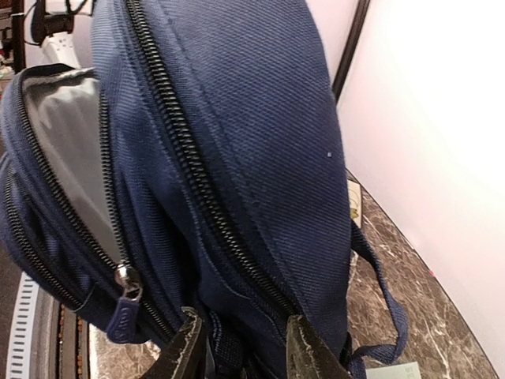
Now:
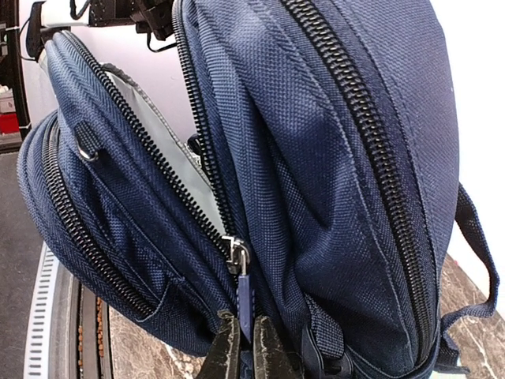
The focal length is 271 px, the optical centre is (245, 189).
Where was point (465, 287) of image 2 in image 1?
[437, 298]
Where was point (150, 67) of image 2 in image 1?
hidden
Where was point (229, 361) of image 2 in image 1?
on the gripper
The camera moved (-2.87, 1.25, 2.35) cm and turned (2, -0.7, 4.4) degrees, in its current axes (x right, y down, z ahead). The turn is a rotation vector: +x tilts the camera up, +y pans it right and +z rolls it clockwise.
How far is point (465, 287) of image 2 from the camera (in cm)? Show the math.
Match in image 1: (437, 298)
Lens distortion: too large to triangulate
Estimated depth ≈ 42.9 cm
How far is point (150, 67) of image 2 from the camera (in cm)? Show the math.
Match in image 1: hidden, so can't triangulate
Estimated depth ≈ 65.2 cm
